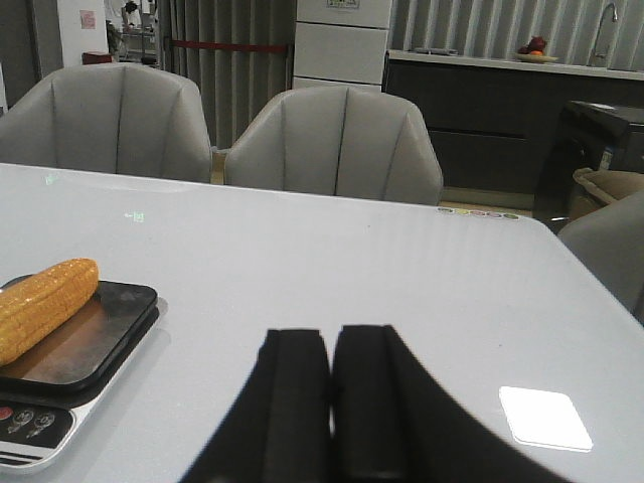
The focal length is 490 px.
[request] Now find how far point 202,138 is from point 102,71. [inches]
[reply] approximately 12.3 inches
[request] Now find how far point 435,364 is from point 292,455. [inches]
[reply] approximately 15.9 inches
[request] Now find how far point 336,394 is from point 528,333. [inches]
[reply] approximately 18.7 inches
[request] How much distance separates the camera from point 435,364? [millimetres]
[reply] approximately 449 millimetres
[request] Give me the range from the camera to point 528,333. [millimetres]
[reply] approximately 510 millimetres
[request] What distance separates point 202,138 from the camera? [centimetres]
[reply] approximately 109.2 centimetres
